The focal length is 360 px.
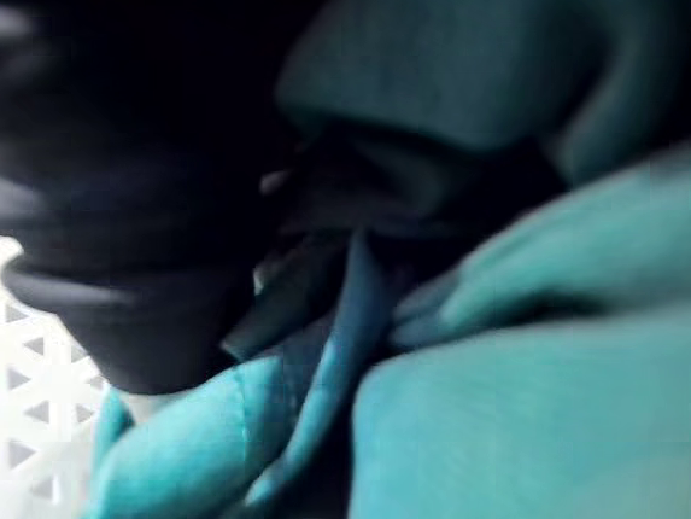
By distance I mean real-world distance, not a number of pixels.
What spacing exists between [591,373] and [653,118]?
42 millimetres

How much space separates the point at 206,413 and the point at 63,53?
75 millimetres

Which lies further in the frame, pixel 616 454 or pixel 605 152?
pixel 605 152

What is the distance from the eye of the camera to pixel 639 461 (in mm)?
31

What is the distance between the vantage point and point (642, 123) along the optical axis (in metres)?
0.055

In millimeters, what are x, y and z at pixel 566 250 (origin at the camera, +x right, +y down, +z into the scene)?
(27, -1, 46)

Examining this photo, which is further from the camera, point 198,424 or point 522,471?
point 198,424

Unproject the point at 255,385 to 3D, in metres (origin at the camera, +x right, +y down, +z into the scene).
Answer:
(-0.015, 0.021, 0.059)

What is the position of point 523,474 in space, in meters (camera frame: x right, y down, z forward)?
(0.018, 0.021, 0.035)

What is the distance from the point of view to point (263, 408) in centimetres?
5.8

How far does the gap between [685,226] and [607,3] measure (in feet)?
0.178

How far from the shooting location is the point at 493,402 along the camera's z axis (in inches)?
1.57

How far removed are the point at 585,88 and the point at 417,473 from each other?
0.065 metres

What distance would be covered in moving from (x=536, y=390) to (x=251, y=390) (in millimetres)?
42

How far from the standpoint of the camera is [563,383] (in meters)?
0.037

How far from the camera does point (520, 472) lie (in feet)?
0.117

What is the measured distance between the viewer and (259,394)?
0.193ft

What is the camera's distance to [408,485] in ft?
0.133

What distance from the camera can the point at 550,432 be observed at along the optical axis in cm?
3.6

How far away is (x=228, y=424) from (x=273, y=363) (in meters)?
0.012
